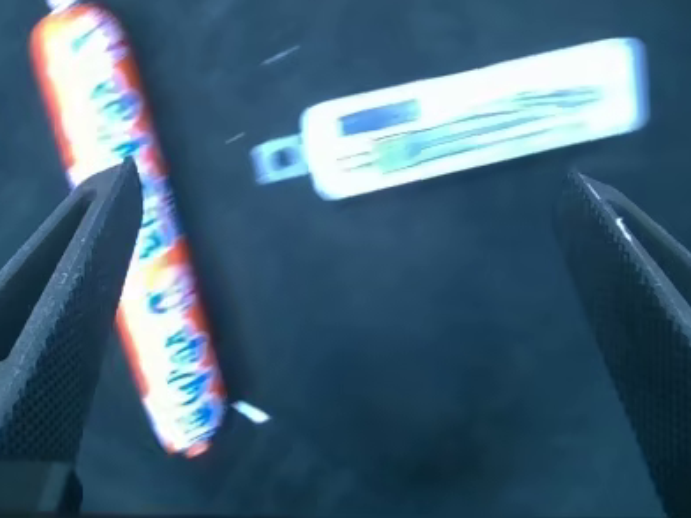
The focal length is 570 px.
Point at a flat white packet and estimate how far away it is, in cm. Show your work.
Position in the image: (468, 115)
Opposite edges: (301, 158), (646, 78)
Size in pixels = √((646 − 301)² + (158 − 78)²) = 354 px
Physical size ≈ 14.1 cm
Depth = focal length × physical size ÷ size in pixels = 570 × 14.1 ÷ 354 = 22.7 cm
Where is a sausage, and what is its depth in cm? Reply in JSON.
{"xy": [161, 275], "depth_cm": 20.3}
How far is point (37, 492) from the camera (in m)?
0.062
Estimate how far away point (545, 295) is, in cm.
24.3
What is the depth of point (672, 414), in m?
0.085
